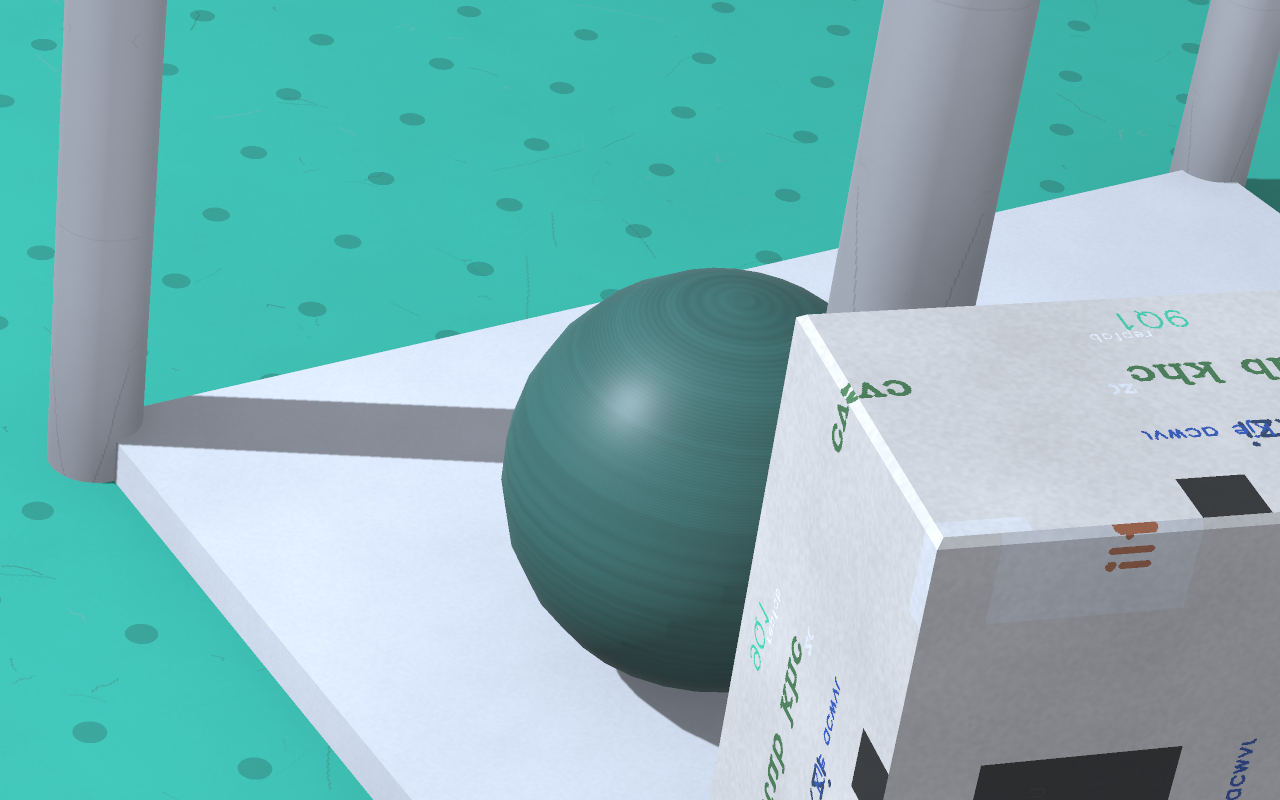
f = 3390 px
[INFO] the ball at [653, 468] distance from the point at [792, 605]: 15.6 centimeters
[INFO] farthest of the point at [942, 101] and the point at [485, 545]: the point at [485, 545]
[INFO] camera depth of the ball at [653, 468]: 50.3 centimeters
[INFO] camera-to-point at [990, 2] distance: 35.1 centimeters
